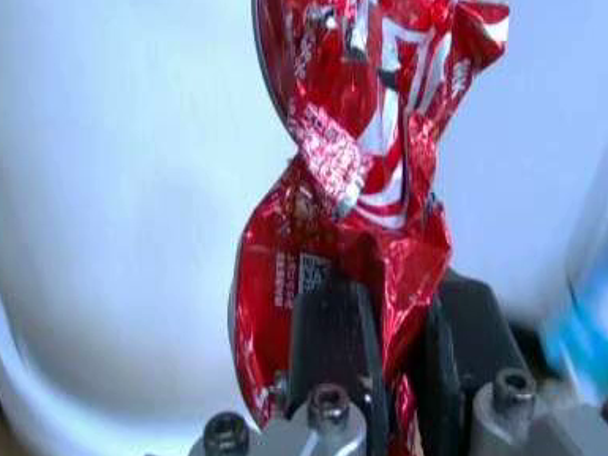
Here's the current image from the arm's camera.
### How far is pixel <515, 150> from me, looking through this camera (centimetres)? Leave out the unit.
82.0

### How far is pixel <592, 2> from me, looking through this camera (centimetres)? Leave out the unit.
73.6

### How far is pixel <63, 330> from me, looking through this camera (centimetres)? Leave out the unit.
44.9

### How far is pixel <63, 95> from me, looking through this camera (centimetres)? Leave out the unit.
36.6

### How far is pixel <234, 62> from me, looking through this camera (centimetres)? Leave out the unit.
37.1

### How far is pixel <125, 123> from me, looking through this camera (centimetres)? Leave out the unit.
37.0

